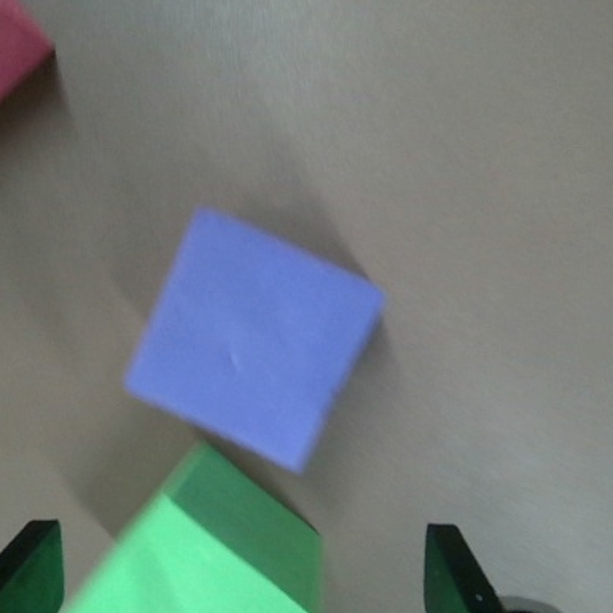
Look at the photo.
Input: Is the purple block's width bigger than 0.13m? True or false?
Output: false
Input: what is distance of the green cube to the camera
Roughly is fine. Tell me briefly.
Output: Roughly 0.19m from the viewpoint.
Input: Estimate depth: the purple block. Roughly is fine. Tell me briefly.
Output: It's roughly 0.18m from the lens.
